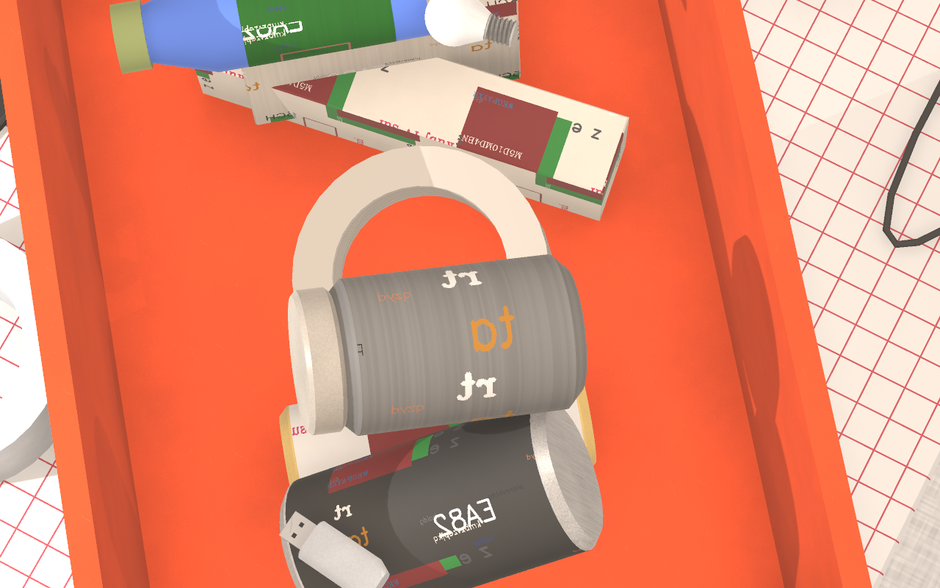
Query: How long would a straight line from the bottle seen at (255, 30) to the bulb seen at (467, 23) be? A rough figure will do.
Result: I'd say 4 inches.
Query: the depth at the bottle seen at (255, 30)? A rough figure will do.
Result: 44 inches from the camera.
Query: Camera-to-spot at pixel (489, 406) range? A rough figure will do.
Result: Roughly 41 inches from the viewpoint.
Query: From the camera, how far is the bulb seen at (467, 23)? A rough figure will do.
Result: The camera is 44 inches from the bulb seen at (467, 23).
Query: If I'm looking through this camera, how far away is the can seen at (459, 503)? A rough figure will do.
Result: Somewhere near 42 inches.
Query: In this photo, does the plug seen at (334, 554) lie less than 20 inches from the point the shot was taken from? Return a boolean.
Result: False
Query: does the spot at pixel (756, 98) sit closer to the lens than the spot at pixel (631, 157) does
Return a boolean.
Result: True
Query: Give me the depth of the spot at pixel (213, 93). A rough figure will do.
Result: 48 inches from the camera.
